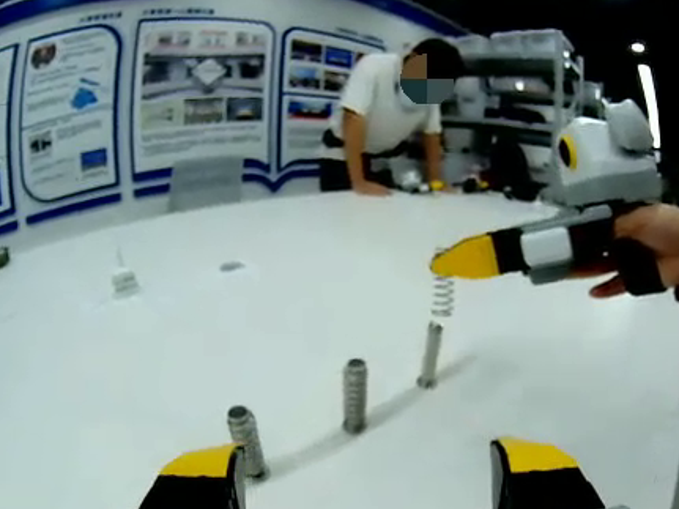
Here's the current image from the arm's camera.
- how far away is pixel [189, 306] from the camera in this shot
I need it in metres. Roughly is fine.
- about 0.39 metres
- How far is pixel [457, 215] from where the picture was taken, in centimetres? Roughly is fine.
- about 98 centimetres
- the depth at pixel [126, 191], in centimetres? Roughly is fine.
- about 177 centimetres
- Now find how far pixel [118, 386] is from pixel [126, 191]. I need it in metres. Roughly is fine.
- about 1.98 metres
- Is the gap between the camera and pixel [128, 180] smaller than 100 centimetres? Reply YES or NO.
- NO
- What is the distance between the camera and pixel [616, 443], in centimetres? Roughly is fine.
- about 16 centimetres
